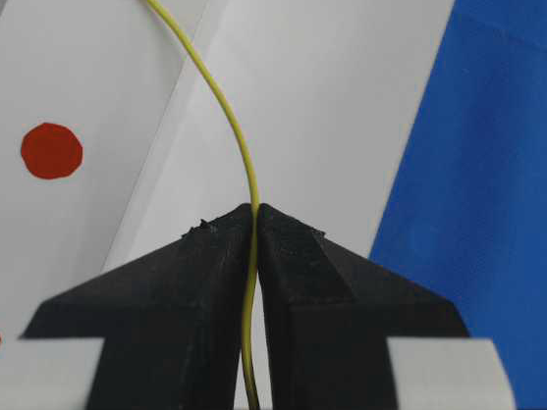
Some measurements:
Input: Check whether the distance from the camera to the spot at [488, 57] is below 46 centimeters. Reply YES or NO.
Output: YES.
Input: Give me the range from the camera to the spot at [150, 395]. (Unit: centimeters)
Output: Approximately 6.3 centimeters.
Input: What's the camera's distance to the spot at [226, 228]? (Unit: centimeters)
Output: Approximately 13.2 centimeters.
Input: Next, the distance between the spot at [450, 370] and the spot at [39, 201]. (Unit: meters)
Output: Approximately 0.141 meters.
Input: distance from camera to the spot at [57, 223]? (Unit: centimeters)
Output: Approximately 17.9 centimeters.
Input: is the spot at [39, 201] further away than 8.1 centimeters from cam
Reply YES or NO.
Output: YES.
